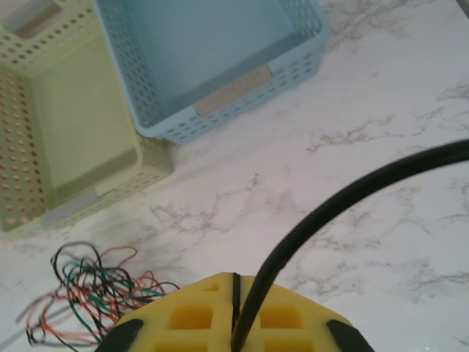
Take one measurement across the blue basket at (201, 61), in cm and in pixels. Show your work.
Actual size ≈ 22.0 cm
Edge pixels: (119, 71), (316, 71)
Apparent size = 316 − 119 = 197 px
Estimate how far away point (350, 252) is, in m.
0.298
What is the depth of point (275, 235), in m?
0.323
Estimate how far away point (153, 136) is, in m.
0.288
